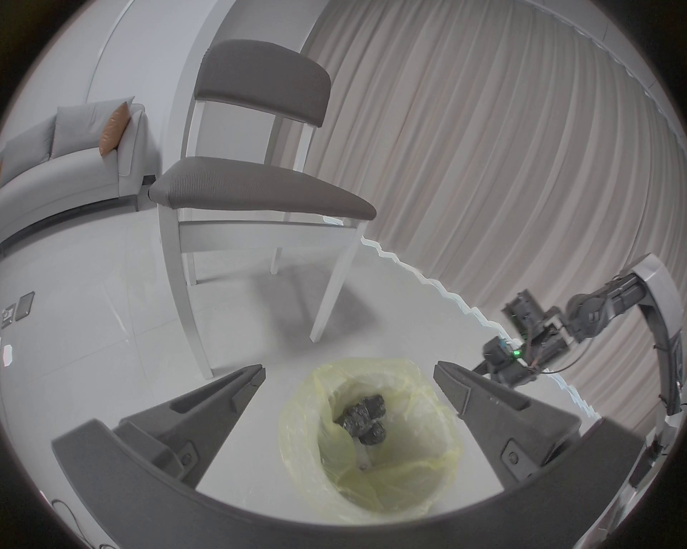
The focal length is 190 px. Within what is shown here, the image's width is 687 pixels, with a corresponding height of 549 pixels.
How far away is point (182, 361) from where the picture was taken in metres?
0.359

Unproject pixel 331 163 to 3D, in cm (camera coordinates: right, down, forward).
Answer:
(-11.6, -102.0, 151.1)

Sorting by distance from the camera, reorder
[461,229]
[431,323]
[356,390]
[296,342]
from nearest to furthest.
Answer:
[356,390] < [296,342] < [431,323] < [461,229]

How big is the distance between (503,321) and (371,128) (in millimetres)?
1805

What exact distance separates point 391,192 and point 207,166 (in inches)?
50.97

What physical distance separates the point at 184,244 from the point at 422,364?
790 mm

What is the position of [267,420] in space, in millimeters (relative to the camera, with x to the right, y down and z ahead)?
(-178, 337, 344)

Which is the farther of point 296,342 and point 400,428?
point 296,342

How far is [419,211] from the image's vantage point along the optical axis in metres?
1.242

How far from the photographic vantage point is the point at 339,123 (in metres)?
1.337

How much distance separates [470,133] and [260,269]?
1.495 m

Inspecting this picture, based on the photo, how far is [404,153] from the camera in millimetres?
1163

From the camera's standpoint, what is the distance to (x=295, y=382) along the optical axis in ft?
1.476

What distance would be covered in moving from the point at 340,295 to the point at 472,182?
43.21 inches

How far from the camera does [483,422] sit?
4.8 centimetres

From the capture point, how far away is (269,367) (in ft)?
1.509

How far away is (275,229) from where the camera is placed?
0.878 feet

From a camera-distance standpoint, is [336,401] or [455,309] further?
[455,309]

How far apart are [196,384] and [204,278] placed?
1.377ft

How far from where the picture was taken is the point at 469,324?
1027 mm

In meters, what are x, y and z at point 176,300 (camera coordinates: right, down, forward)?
(-0.256, 0.037, 0.221)

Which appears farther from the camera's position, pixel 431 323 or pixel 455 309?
pixel 455 309

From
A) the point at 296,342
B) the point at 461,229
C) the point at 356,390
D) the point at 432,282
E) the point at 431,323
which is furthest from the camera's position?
the point at 432,282
